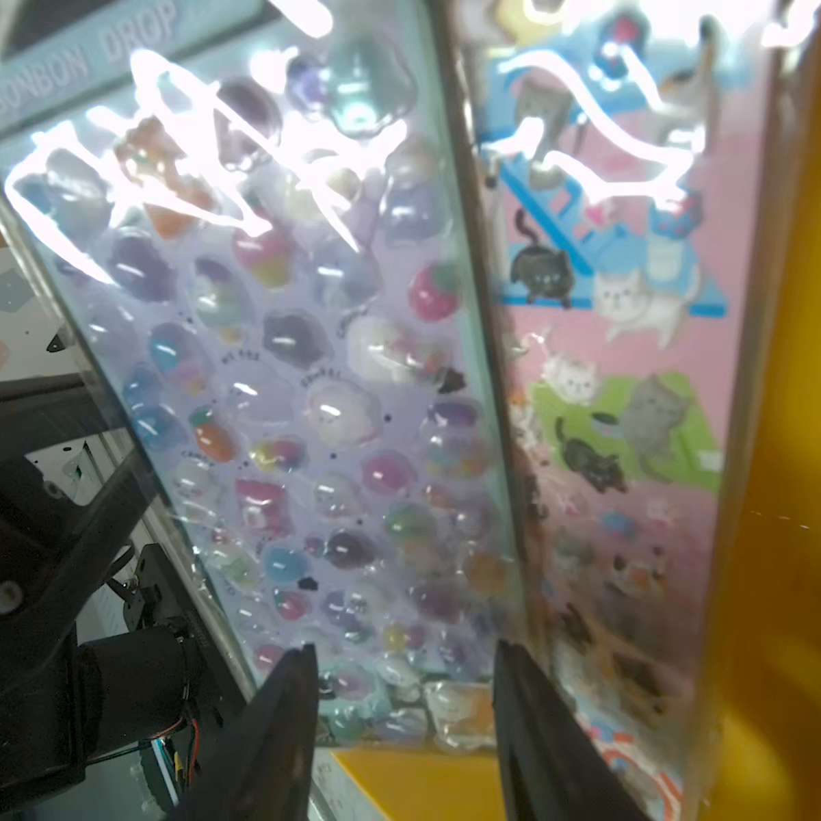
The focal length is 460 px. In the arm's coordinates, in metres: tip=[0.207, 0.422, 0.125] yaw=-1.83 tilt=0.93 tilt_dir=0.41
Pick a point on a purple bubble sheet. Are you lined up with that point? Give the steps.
Purple bubble sheet: at (300, 356)
Where the gripper would land, going straight down: (477, 645)
Error right in the image: about -0.005 m
Error up in the image: about 0.057 m
Image right, in the arm's axes = (cos(yaw), sin(yaw)) = (cos(-1.83), sin(-1.83)) = (-0.256, -0.967)
Image up, in the arm's axes = (-sin(yaw), cos(yaw)) = (0.967, -0.256)
Move = error right * image right + error up * image up = -0.005 * (-0.256, -0.967) + 0.057 * (0.967, -0.256) = (0.056, -0.010) m
New position = tip + move = (0.207, 0.422) + (0.056, -0.010) = (0.263, 0.412) m
Distance to move = sqrt(0.056^2 + (-0.010)^2) = 0.057 m
Lined up (within 0.02 m)? 0.057 >= 0.02, so no
